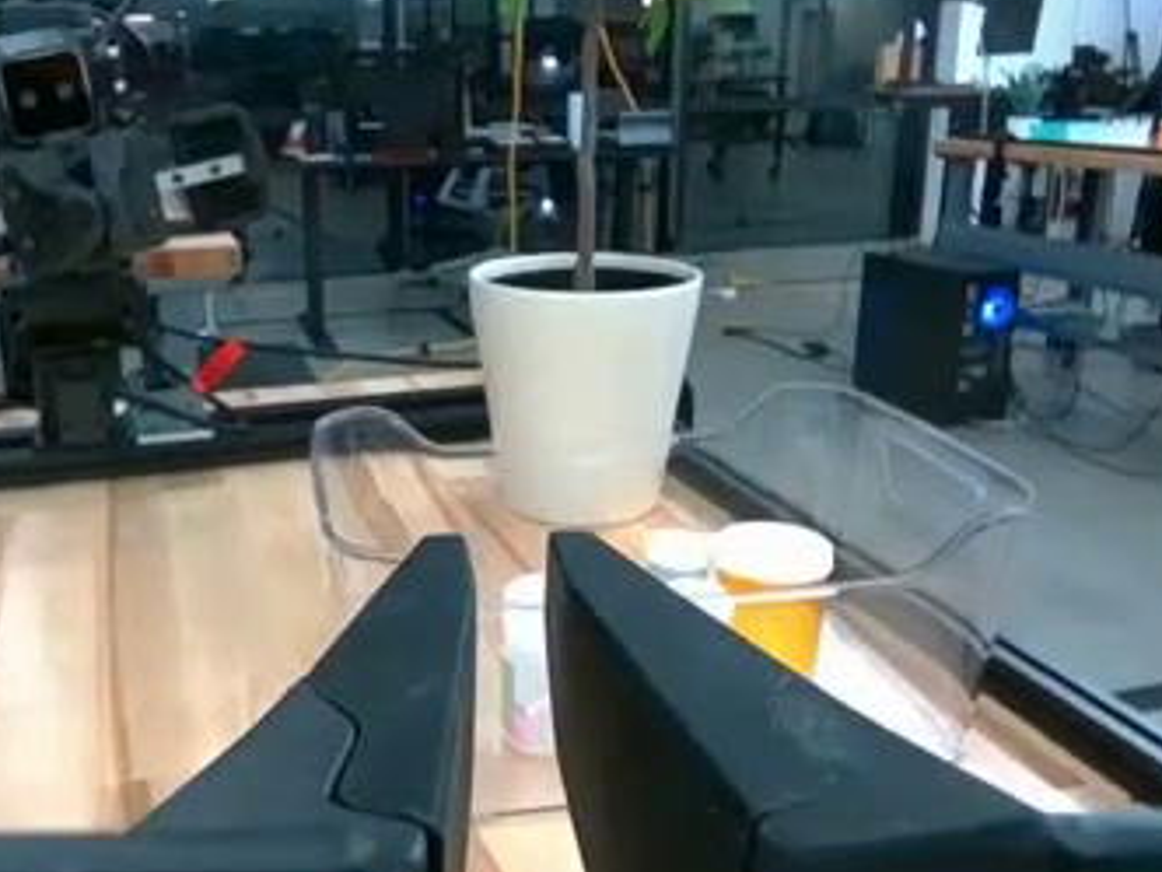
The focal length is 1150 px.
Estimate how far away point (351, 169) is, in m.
4.469
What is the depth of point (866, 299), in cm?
368.2
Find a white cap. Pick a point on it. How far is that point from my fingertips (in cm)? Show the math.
Where the fingertips would meet: at (528, 592), depth ~ 10.9 cm
White cap: at (771, 551), depth ~ 44.4 cm
Ahead = object depth - fingertip depth = 44.4 - 10.9 = 33.5 cm
Right of the fingertips ~ 12.8 cm
Down from the fingertips ~ 4.1 cm
Straight-line distance = sqrt(ahead**2 + right**2 + down**2) = sqrt(33.5**2 + 12.8**2 + 4.1**2) = 36.1 cm
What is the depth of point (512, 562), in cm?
60.6
